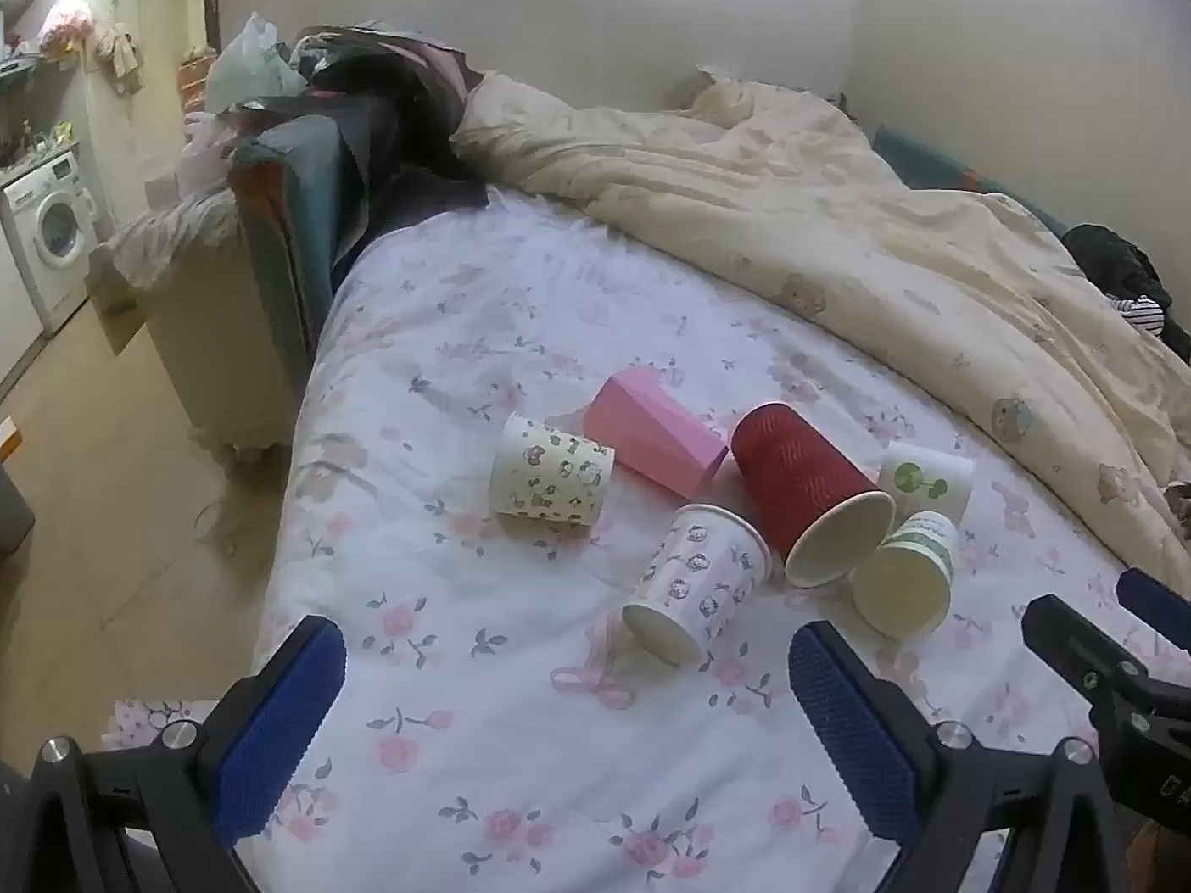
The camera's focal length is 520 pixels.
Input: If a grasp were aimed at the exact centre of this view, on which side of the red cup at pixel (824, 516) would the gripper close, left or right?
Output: left
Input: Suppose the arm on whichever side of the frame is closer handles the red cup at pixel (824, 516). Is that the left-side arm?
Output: no
